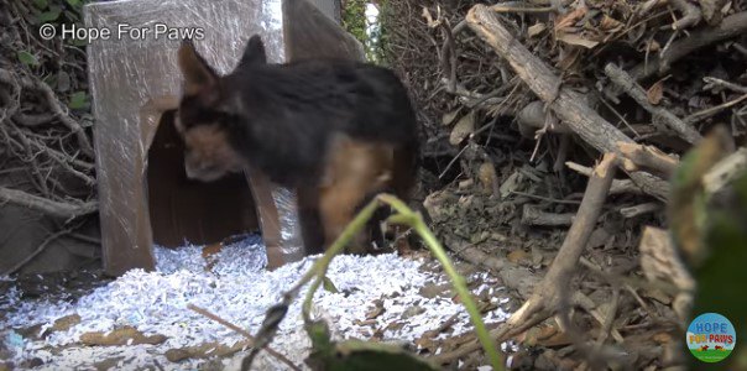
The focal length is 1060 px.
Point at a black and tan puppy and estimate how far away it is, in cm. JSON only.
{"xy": [302, 132], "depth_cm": 190.5}
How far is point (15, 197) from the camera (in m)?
2.267
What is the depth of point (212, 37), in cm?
204.0
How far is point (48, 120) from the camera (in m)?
2.381
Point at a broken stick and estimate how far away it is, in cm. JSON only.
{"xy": [559, 265], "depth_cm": 145.2}
